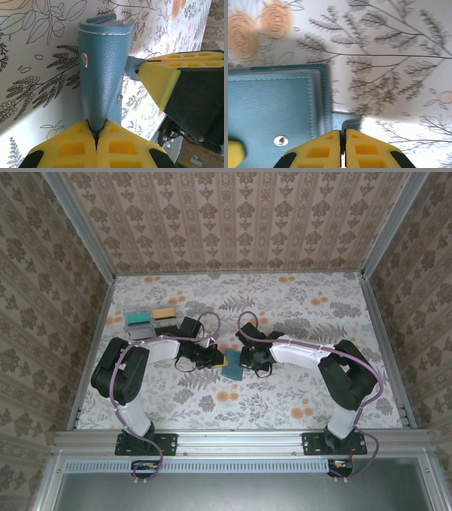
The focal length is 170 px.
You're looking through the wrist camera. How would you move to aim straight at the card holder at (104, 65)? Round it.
right by 0 cm, up by 4 cm

